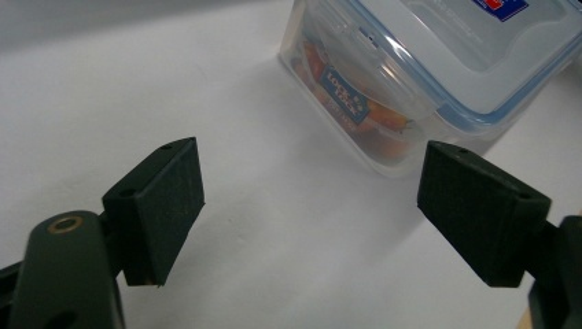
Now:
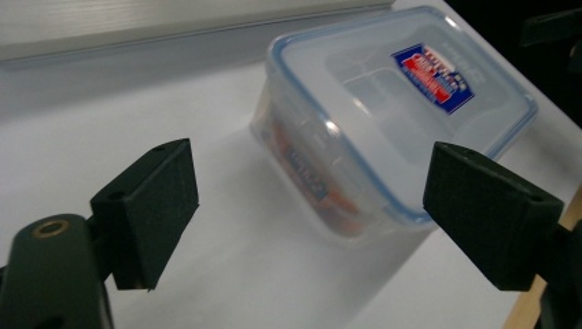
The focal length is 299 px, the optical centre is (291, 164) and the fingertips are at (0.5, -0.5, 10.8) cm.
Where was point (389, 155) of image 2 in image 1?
[442, 55]
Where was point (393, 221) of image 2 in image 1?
[452, 127]
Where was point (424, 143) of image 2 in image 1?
[479, 46]
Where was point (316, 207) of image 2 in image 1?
[354, 134]
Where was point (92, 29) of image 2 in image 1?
out of view
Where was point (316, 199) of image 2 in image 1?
[354, 123]
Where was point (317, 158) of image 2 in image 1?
[358, 69]
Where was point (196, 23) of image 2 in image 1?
out of view
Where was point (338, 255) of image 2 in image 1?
[379, 187]
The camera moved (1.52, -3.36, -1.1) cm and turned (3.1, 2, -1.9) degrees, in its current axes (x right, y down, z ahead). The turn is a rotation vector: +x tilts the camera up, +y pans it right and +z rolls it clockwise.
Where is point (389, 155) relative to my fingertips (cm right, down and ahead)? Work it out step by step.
In image 1: (442, 55)
Lens distortion: small
Corrected for the turn = (442, 55) rotated by (-3.1, -2, 1.9) degrees = (430, 79)
Parallax in y = 79 - 155 = -76 px
Pixels from centre = 79 - 164 = -85 px
Depth = (focal length * move down - pixels from centre * move ahead) / parallax = (299 * (-3.36) - (-85) * (-1.1)) / (-76) = (-1004.64 - 93.5) / (-76) = -1098.14 / (-76) = 14.4 cm
Right of the camera = (x - centre x) * depth / focal length = (389 - 291) * 14.4 / 299 = 4.7 cm
Down from the camera = (y - centre y) * depth / focal length = (155 - 164) * 14.4 / 299 = -0.4 cm
Offset = (right, down, depth) - fingertips = (4.7, -0.4, 14.4) - (0.5, -0.5, 10.8) = (4.2, 0.1, 3.6) cm
Is that point where the fingertips would close? no
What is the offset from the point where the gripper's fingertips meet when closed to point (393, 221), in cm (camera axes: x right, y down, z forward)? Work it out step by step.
In image 1: (452, 127)
Lens distortion: small
Corrected for the turn = (452, 127) rotated by (-3.1, -2, 1.9) degrees = (439, 149)
Parallax in y = 149 - 221 = -72 px
Pixels from centre = 149 - 164 = -15 px
Depth = (focal length * move down - pixels from centre * move ahead) / parallax = (299 * (-3.36) - (-15) * (-1.1)) / (-72) = (-1004.64 - 16.5) / (-72) = -1021.14 / (-72) = 14.2 cm
Right of the camera = (x - centre x) * depth / focal length = (393 - 291) * 14.2 / 299 = 4.8 cm
Down from the camera = (y - centre y) * depth / focal length = (221 - 164) * 14.2 / 299 = 2.7 cm
Offset = (right, down, depth) - fingertips = (4.8, 2.7, 14.2) - (0.5, -0.5, 10.8) = (4.3, 3.2, 3.4) cm
Is that point where the fingertips would close? no
